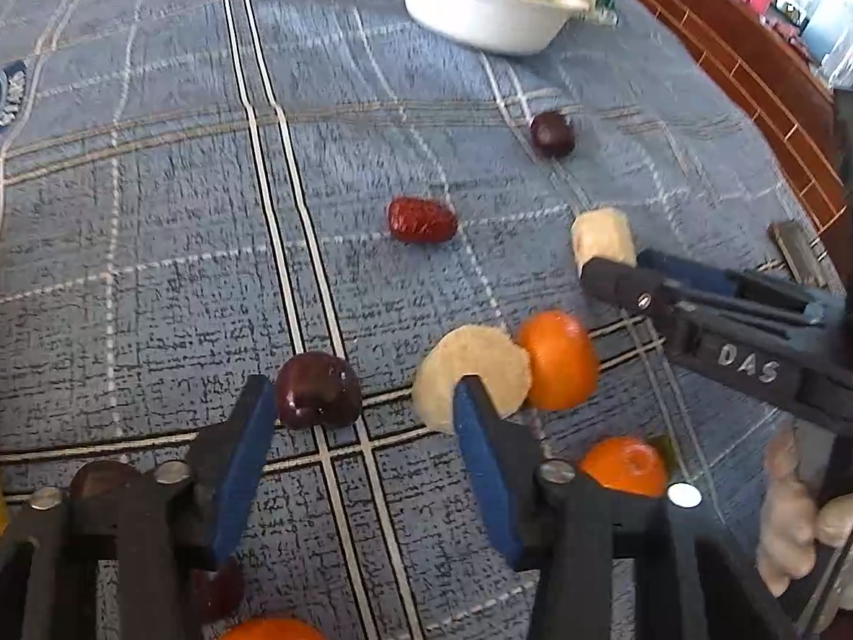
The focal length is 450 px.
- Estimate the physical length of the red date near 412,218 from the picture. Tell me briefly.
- The longest measurement of the red date near 412,218 is around 3.0 centimetres.
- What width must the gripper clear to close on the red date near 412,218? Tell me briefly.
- A gripper closing on the red date near 412,218 needs an opening of about 1.9 centimetres.
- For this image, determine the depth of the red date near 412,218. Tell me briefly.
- The red date near 412,218 sits 18.4 centimetres from the camera.
